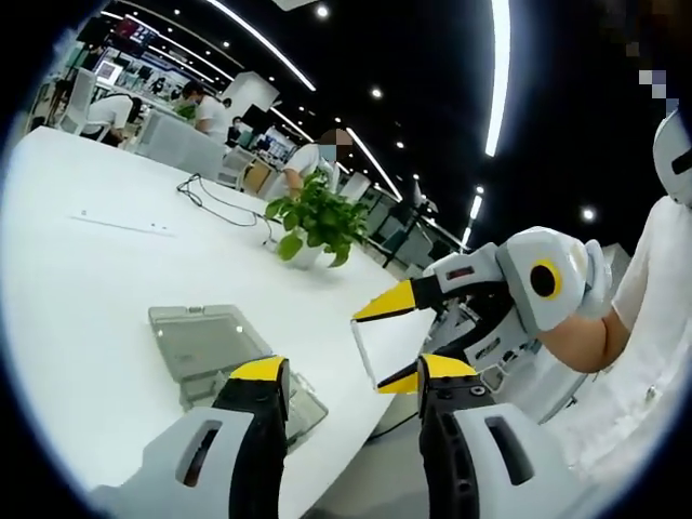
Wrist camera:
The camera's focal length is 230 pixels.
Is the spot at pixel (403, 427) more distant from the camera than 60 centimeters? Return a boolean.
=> False
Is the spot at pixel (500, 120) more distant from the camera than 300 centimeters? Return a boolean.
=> False
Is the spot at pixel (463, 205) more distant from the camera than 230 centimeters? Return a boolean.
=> True
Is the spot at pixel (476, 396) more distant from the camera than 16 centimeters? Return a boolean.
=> False
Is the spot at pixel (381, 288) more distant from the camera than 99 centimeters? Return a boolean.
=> True
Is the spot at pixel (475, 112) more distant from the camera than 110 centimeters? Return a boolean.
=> True
